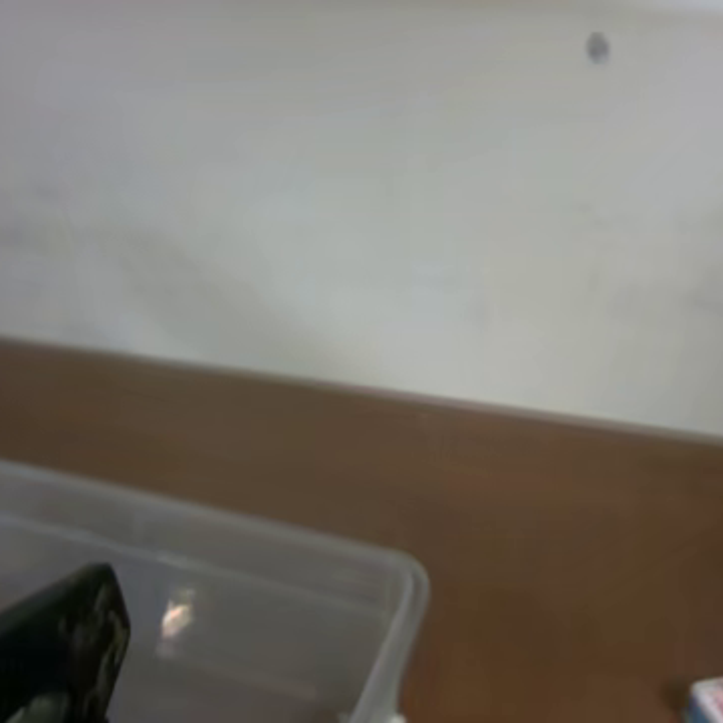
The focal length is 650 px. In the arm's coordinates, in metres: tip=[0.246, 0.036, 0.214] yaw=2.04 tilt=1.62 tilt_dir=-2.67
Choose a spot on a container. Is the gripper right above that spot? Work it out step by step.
Container: at (276, 609)
Going straight down, the gripper lands: below the picture
Error right in the picture ≈ -0.070 m
Error up in the picture ≈ 0.177 m
Picture right, in the arm's axes = (cos(yaw), sin(yaw)) = (cos(2.04), sin(2.04)) = (-0.452, 0.892)
Picture up, in the arm's axes = (-sin(yaw), cos(yaw)) = (-0.892, -0.452)
Move = error right * picture right + error up * picture up = -0.070 * (-0.452, 0.892) + 0.177 * (-0.892, -0.452) = (-0.126, -0.142) m
Goal = tip + move = (0.246, 0.036) + (-0.126, -0.142) = (0.120, -0.106) m
Length of the move = sqrt((-0.126)^2 + (-0.142)^2) = 0.190 m
Lined up (within 0.02 m)? 0.190 >= 0.02, so no
